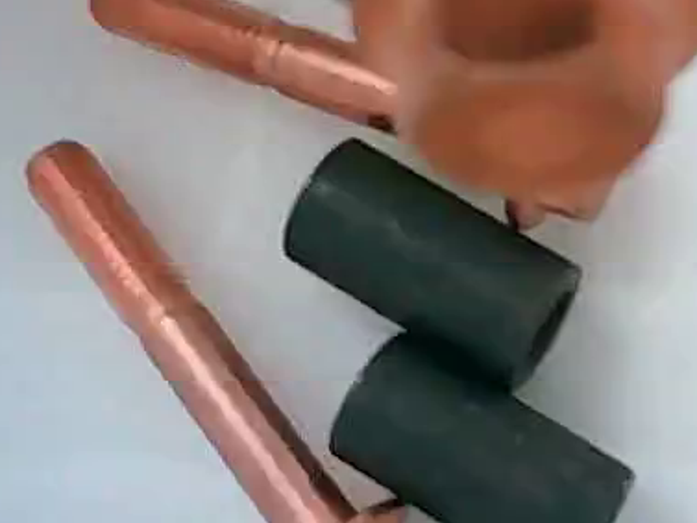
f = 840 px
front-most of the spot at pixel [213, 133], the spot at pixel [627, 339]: The spot at pixel [213, 133]
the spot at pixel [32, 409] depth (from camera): 23.4 centimetres
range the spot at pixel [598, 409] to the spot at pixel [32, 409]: 16.6 centimetres
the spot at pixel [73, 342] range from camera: 23.1 centimetres
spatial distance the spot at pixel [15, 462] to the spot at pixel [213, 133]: 10.9 centimetres
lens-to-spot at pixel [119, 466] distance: 24.4 centimetres
